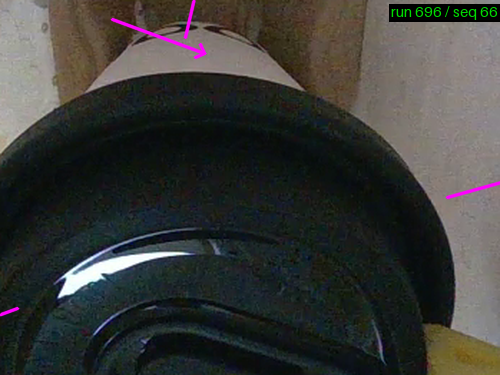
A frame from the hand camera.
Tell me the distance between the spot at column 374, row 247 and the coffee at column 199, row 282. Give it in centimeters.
About 2.4 cm
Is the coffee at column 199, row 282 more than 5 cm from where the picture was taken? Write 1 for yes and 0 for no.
1
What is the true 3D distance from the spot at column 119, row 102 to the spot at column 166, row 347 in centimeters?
About 3.5 cm
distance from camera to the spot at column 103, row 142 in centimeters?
About 8.0 cm
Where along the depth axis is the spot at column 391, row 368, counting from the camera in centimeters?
About 8.5 cm
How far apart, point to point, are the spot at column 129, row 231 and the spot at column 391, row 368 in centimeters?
About 4.3 cm
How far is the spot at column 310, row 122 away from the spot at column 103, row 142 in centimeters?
About 3.0 cm
